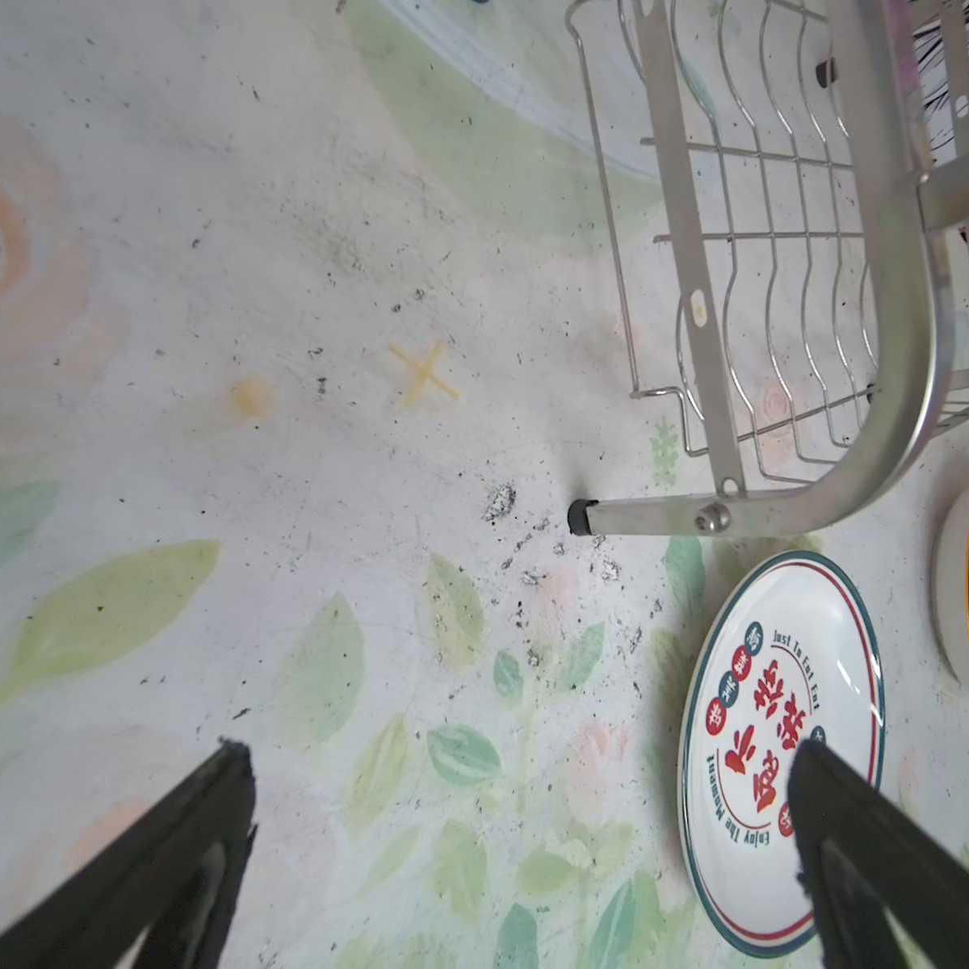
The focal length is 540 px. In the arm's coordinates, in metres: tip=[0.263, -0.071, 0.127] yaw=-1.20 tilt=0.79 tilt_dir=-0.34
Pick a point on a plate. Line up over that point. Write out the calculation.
Plate: pixel (789, 674)
Spot straight below the gripper: (334, 654)
Gap right in the image ≈ 0.264 m
Gap up in the image ≈ -0.041 m
Image right, in the arm's axes = (cos(yaw), sin(yaw)) = (cos(-1.20), sin(-1.20)) = (0.362, -0.932)
Image up, in the arm's axes = (-sin(yaw), cos(yaw)) = (0.932, 0.362)
Move = gap right · image right + gap up · image up = 0.264 · (0.362, -0.932) + (-0.041) · (0.932, 0.362) = (0.057, -0.261) m
Target = tip + move = (0.263, -0.071) + (0.057, -0.261) = (0.320, -0.332) m
Length of the move = √(0.057² + (-0.261)²) = 0.267 m
Lined up already (within 0.02 m)? 0.267 ≥ 0.02, so no
